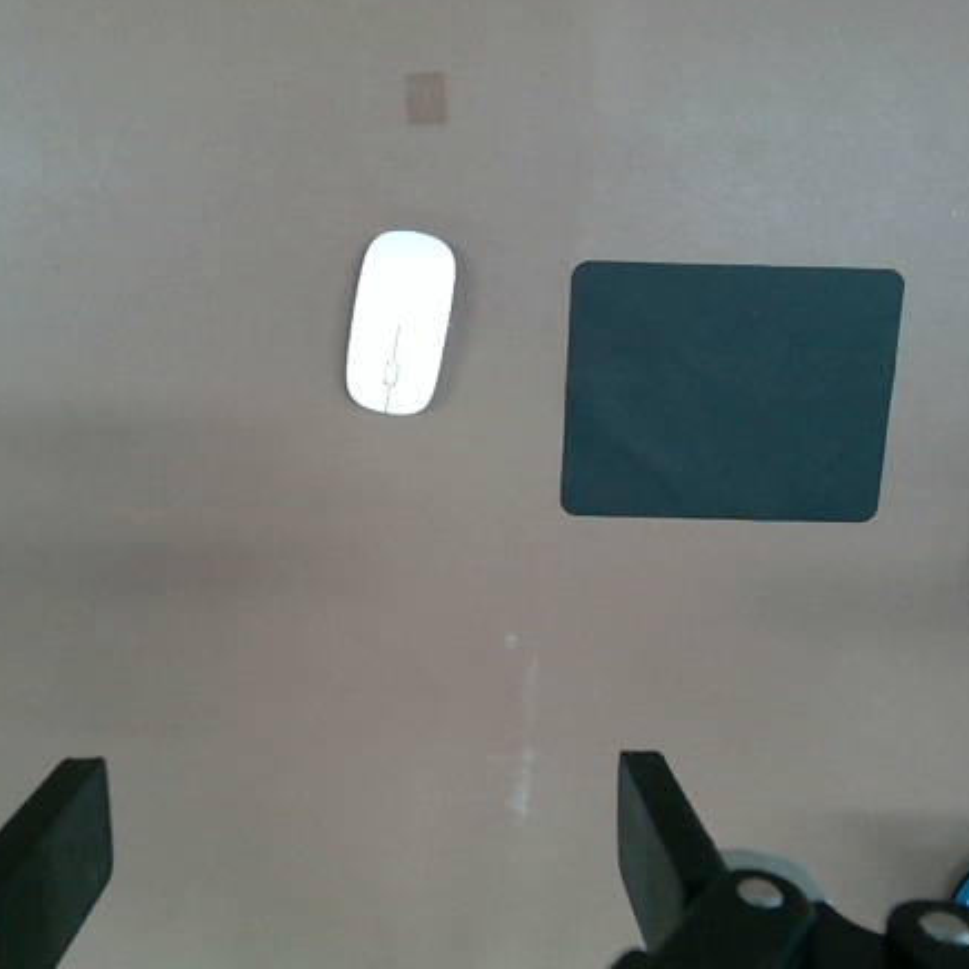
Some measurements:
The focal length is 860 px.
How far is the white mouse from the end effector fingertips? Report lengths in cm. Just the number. 40
